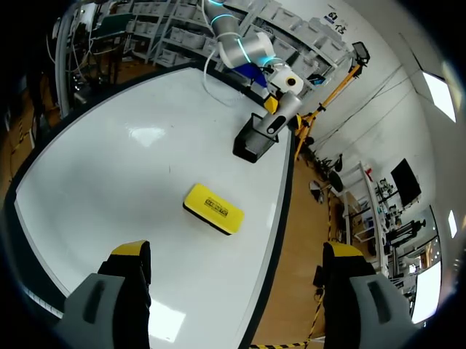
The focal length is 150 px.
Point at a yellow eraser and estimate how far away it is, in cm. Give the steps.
Position in the image: (206, 205)
Endpoints: (188, 193), (239, 227)
Span in the image = sqrt((239 - 188)**2 + (227 - 193)**2) = 61 px
Physical span ~ 10.8 cm
Distance = focal length * physical span / span in the image = 150 * 10.8 / 61 = 26.6 cm
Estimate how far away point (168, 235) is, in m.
0.226
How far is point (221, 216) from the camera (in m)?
0.266
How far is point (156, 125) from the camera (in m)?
0.326
